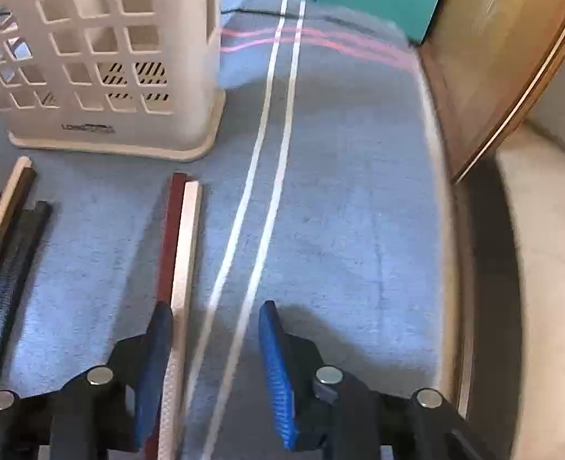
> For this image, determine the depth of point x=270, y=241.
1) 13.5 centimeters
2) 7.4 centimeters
1)
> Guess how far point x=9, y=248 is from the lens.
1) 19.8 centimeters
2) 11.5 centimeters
2)
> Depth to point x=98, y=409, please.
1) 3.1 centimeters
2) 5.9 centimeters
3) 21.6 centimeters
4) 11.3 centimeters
2)
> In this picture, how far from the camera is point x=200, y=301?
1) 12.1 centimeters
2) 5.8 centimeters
1)
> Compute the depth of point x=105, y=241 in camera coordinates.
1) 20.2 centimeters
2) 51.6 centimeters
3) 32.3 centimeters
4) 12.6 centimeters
4)
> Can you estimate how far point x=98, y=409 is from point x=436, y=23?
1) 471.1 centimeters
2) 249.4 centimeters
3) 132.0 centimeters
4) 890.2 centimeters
3)
